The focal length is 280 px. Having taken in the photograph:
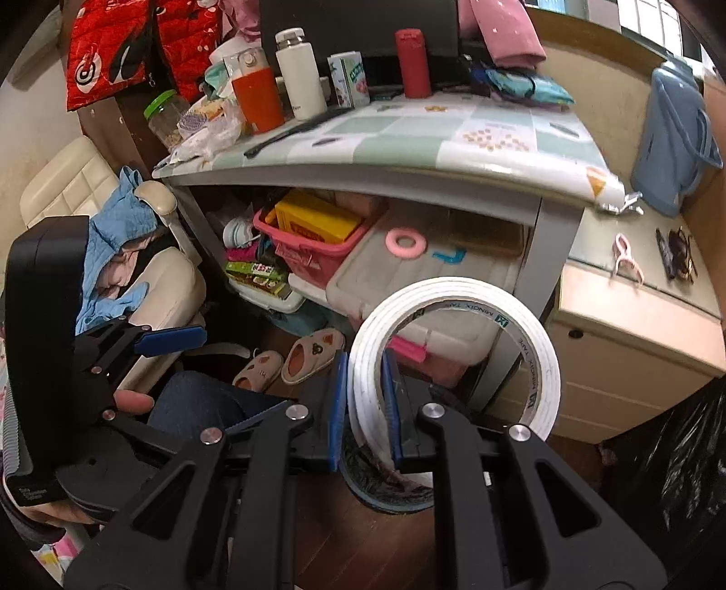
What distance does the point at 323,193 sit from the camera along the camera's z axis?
0.536 m

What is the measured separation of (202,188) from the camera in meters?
0.783

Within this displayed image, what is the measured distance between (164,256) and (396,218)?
0.716 m

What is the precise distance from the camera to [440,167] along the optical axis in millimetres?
254

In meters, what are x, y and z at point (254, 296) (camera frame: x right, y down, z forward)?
(-0.349, 0.018, 0.847)

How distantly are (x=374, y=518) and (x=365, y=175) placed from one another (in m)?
0.820

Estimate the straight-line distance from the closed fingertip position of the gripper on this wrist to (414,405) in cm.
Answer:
4.7

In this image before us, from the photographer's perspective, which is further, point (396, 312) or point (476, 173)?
point (476, 173)

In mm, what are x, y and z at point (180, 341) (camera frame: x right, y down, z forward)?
(-133, 37, 170)

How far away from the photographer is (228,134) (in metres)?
0.421

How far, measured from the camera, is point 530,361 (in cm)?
11.8

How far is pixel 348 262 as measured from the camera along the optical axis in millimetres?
465

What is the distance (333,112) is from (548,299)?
1.603 feet

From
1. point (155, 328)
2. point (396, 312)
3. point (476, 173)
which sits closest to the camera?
point (396, 312)

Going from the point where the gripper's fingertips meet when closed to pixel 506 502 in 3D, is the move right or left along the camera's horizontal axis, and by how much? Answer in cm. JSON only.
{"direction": "right", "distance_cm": 3.7}

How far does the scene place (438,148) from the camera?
0.256 metres

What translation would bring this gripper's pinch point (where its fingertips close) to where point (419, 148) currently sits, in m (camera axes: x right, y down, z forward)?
(0.057, -0.187, 0.136)

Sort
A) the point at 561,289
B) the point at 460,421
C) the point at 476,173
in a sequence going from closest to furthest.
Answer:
the point at 460,421 < the point at 476,173 < the point at 561,289

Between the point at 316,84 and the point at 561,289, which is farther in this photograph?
the point at 316,84

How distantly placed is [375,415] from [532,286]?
0.313 metres

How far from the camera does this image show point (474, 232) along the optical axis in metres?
0.428

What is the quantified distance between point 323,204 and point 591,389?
63.3 centimetres

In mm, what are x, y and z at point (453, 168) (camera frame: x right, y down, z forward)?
(89, -122, 248)

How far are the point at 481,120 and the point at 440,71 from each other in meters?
0.275

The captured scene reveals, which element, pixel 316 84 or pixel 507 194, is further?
pixel 316 84

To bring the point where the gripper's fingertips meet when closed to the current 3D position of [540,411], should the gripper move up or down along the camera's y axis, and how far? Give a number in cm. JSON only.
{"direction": "down", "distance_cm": 1.8}

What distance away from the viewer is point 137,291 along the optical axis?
2.052 ft
